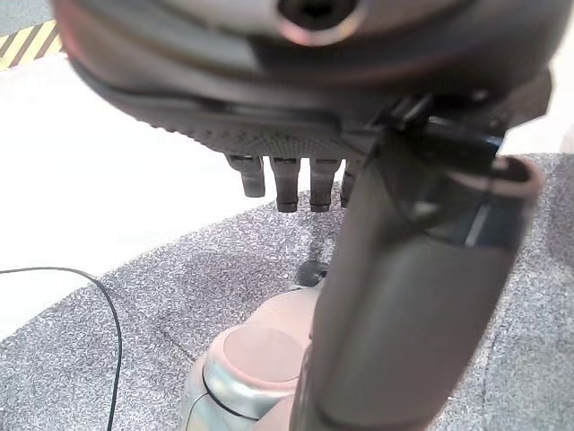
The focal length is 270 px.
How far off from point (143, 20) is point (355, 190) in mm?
54

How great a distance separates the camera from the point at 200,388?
0.15 metres

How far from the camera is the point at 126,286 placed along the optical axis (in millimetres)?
525

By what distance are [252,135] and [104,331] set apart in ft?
2.03

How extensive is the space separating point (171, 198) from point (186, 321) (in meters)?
0.24

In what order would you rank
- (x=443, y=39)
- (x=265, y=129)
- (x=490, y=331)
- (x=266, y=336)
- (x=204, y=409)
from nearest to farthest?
1. (x=443, y=39)
2. (x=265, y=129)
3. (x=204, y=409)
4. (x=266, y=336)
5. (x=490, y=331)

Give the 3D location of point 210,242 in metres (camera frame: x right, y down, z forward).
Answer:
(-0.173, 0.032, 0.525)

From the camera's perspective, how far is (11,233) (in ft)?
1.76

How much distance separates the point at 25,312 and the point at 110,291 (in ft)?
0.59

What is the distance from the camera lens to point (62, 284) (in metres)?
0.53

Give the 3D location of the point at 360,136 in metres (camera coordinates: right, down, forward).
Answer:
(0.015, -0.022, 0.066)

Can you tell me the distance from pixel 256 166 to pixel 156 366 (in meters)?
0.54

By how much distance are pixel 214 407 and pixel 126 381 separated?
1.670 ft

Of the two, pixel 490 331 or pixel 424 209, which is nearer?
pixel 424 209

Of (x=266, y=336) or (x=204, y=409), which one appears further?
(x=266, y=336)

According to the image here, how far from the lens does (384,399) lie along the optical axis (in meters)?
0.07

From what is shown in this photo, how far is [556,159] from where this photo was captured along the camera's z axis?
515 mm

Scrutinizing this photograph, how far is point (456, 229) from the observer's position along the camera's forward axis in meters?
0.05

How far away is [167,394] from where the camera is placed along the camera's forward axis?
512 millimetres

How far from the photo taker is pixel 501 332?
508 mm

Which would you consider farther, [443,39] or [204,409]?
[204,409]

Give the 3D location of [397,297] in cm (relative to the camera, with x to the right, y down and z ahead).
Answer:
(2.2, 1.6, 6.0)

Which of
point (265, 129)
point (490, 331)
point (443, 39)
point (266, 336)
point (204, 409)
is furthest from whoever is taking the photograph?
point (490, 331)
